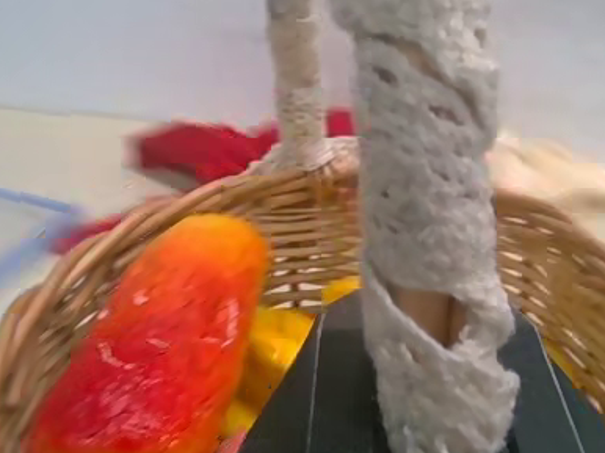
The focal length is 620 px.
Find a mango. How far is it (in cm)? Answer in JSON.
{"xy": [126, 428], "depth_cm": 16.4}
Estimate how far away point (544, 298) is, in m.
0.244
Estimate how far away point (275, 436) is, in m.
0.064
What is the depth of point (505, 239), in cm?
24.7
